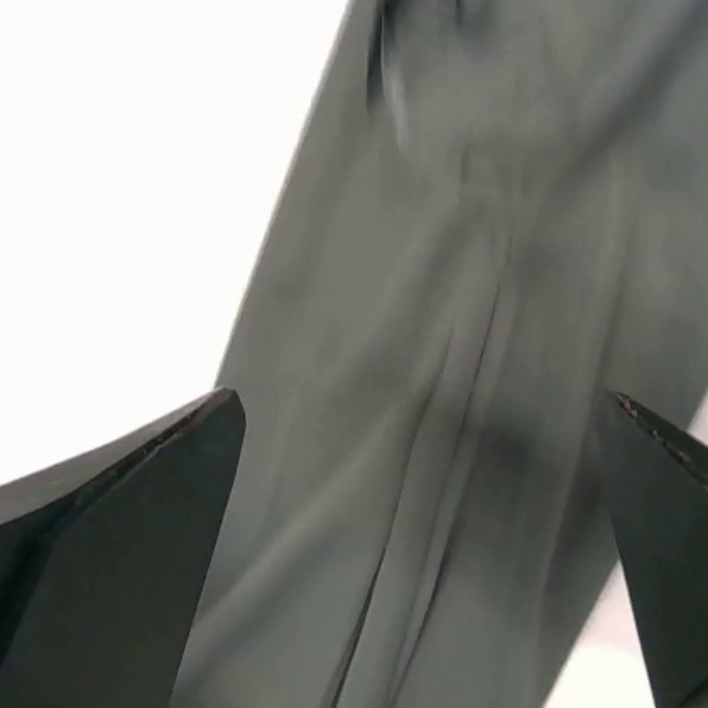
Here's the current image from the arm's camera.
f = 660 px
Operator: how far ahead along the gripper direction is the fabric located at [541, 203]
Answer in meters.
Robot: 0.12 meters.
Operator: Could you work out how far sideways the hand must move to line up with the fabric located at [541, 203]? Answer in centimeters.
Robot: 4 centimeters right.
